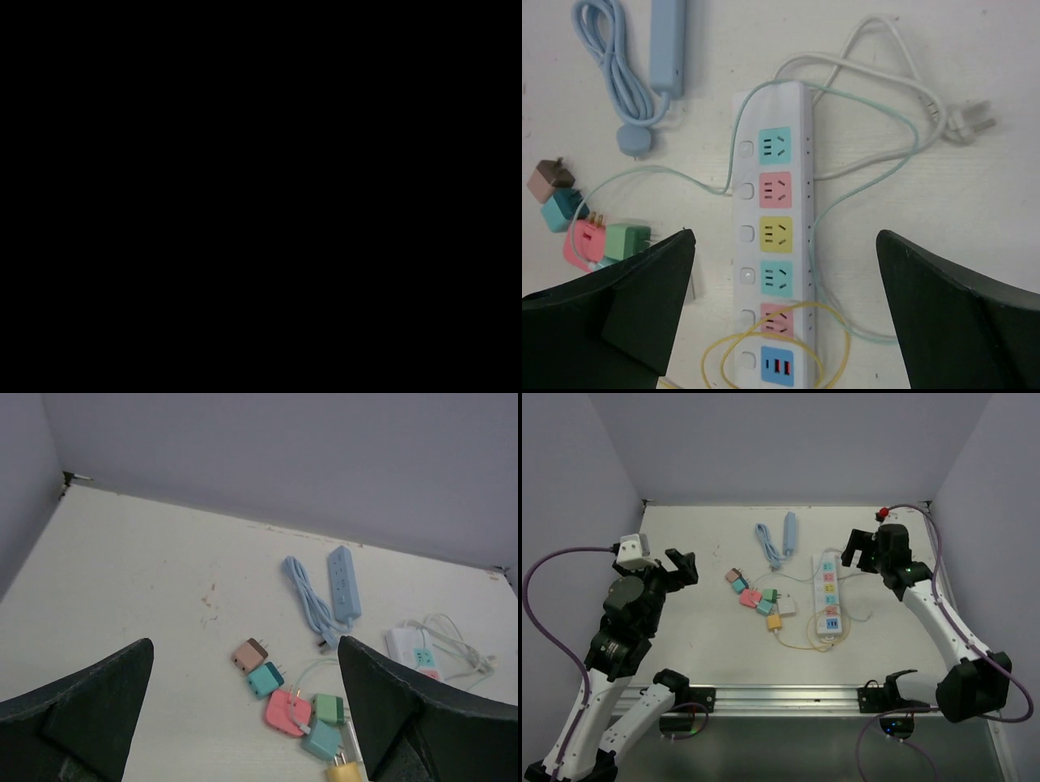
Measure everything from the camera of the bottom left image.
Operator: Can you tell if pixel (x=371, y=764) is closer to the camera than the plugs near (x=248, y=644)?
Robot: Yes.
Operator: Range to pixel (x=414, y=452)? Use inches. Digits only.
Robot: 24.7
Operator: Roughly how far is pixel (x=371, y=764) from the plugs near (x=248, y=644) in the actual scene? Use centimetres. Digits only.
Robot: 39.9
